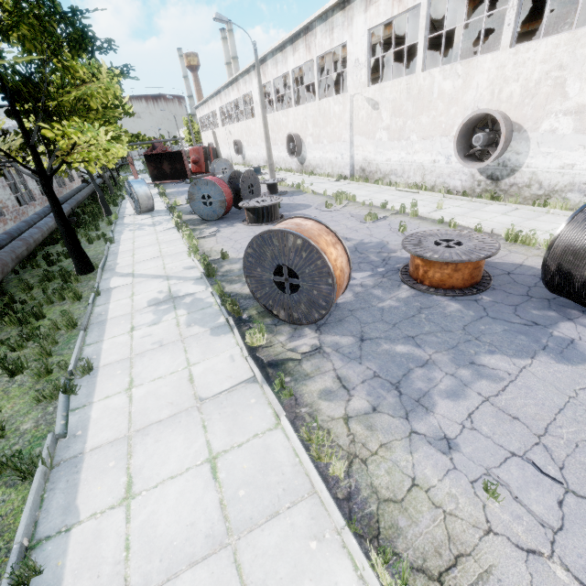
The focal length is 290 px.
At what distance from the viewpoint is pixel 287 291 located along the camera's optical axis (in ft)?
19.5

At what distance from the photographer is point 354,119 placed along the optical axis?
19.2m

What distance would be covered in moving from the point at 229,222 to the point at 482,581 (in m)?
14.3

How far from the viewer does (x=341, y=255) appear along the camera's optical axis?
5582 mm

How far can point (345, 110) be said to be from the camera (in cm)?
1969

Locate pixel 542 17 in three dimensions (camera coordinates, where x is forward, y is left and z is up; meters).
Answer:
(23.08, -19.65, 21.67)

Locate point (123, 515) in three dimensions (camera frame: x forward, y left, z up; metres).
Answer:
(3.34, 1.94, -2.53)

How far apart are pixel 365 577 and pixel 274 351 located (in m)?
3.41

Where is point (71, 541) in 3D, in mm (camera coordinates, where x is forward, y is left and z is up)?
(3166, 2389, -2686)

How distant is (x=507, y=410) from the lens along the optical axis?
3.96 meters

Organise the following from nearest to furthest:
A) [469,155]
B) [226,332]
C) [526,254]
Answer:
[226,332], [526,254], [469,155]

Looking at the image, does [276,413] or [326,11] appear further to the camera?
[326,11]

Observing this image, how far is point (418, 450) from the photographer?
3613mm

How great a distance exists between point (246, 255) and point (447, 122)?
13.4 metres

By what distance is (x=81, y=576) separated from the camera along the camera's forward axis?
289 centimetres

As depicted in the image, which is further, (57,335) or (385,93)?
(385,93)

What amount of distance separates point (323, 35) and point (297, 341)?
2276 centimetres

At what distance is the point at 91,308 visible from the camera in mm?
7730

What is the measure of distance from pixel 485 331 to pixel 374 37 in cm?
2258

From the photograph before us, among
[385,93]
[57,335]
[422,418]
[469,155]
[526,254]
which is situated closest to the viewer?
[422,418]

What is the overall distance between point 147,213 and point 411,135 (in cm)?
1629

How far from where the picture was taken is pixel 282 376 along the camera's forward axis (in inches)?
187

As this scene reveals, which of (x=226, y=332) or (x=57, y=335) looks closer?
(x=226, y=332)
